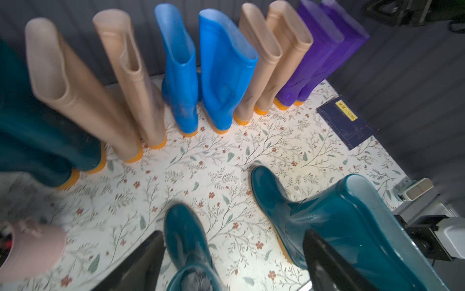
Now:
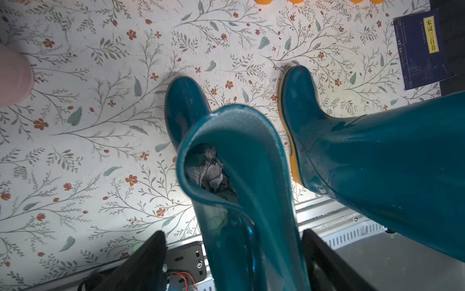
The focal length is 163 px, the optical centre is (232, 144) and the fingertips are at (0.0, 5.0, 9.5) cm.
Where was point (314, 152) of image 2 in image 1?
[289, 234]
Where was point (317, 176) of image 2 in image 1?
[300, 255]
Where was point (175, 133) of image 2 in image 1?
[173, 249]
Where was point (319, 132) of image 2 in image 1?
[286, 216]
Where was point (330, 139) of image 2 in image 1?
[294, 221]
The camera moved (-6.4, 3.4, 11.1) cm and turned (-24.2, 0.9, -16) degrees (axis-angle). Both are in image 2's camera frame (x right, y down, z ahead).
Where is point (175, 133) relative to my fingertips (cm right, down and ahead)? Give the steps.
In image 1: (173, 249)
Lens distortion: small, but non-square pixels can throw off triangulation
Estimated depth ≈ 27.3 cm
Right of the camera = (x - centre x) · depth / focal length = (175 - 232) · 27.3 / 163 = -9.5 cm
Down from the camera = (y - centre y) · depth / focal length = (133 - 144) · 27.3 / 163 = -1.8 cm
From the fingertips = (right, down, depth) - fingertips = (-9.5, -1.8, 27.3) - (0.0, 5.0, 9.5) = (-9.5, -6.8, 17.8) cm
Would closing now pinch that exact spot? no
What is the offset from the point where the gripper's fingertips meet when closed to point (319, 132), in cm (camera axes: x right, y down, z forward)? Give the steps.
In image 1: (286, 216)
Lens distortion: small
With the camera's turn undone = (286, 216) rotated by (24.2, -0.9, 16) degrees = (267, 154)
Disparity in x = 267 - 319 = -52 px
Pixels from centre = 267 - 232 = 35 px
Depth = (focal length · move right - pixels from centre · move ahead) / disparity = (163 · (-6.4) - 35 · 11.1) / (-52) = (-1043.2 - 388.5) / (-52) = -1431.7 / (-52) = 27.5 cm
Right of the camera = (x - centre x) · depth / focal length = (319 - 232) · 27.5 / 163 = 14.7 cm
Down from the camera = (y - centre y) · depth / focal length = (132 - 144) · 27.5 / 163 = -2.0 cm
From the fingertips = (right, down, depth) - fingertips = (14.7, -2.0, 27.5) - (0.0, 5.0, 9.5) = (14.7, -7.0, 18.0) cm
Would closing now pinch that exact spot? no
